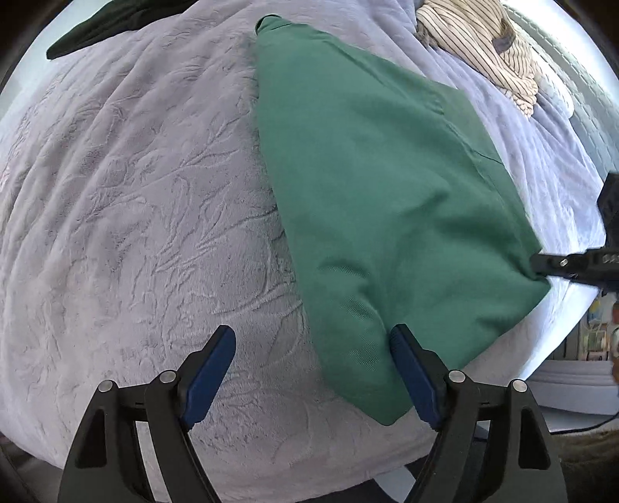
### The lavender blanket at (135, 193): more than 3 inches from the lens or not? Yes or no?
Yes

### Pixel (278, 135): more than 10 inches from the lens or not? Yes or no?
No

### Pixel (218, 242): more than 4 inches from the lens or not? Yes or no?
Yes

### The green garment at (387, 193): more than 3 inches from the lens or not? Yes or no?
Yes

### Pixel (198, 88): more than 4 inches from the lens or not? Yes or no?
Yes

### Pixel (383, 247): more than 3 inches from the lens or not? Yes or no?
Yes

